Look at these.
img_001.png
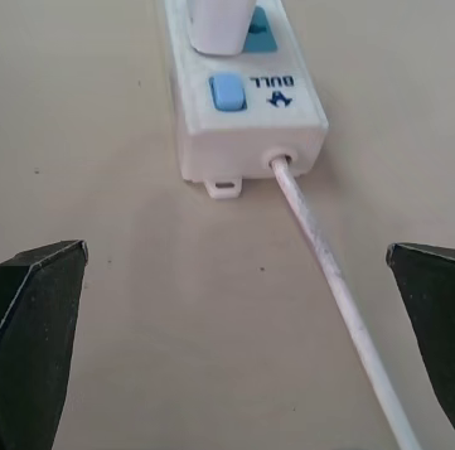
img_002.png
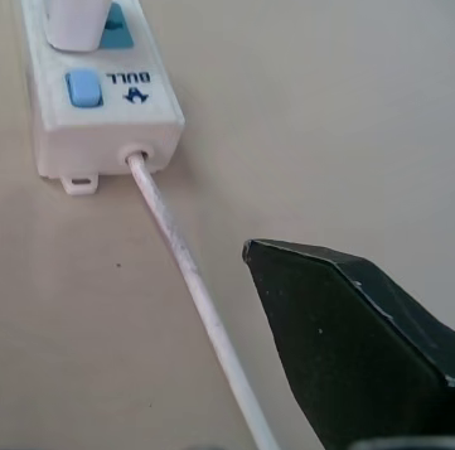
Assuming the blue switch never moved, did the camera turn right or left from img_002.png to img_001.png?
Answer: Left
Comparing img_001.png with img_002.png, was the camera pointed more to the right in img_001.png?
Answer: No
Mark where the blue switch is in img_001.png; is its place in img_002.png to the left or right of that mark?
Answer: Left
